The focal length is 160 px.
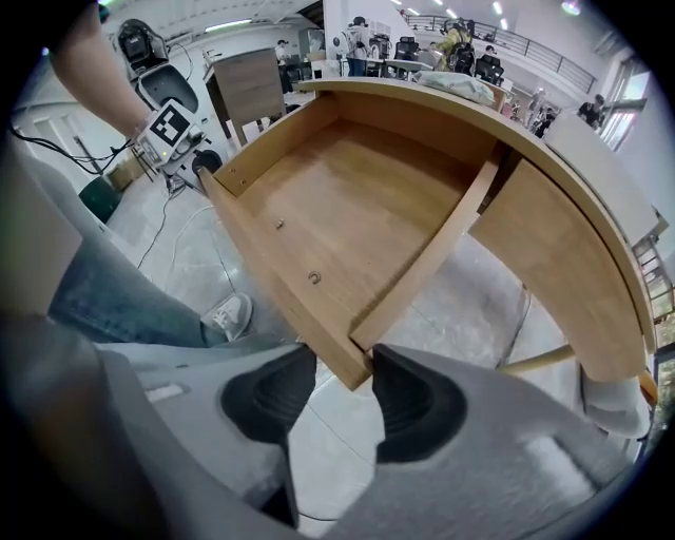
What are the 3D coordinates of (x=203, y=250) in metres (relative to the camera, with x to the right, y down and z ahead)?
(-0.626, -0.062, 0.590)

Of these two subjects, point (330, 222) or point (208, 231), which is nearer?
point (330, 222)

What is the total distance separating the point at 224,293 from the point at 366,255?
22.26 inches

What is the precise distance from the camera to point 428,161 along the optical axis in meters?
0.200

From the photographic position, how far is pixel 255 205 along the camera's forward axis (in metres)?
0.245

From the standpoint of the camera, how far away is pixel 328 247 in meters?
0.190

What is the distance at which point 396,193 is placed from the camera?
0.640ft

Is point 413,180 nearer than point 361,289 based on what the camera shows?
No

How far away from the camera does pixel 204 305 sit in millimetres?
478

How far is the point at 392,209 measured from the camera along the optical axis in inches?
7.43

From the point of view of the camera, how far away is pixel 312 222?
206mm

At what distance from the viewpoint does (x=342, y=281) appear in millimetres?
175

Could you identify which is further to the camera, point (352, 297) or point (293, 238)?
point (293, 238)

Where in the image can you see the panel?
(275, 275)

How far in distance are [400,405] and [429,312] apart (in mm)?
440

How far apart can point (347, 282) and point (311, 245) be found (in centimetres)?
6.5

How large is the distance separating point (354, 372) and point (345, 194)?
0.204m

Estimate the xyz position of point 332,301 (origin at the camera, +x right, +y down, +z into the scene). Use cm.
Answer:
(-1.0, 4.0, 16.9)
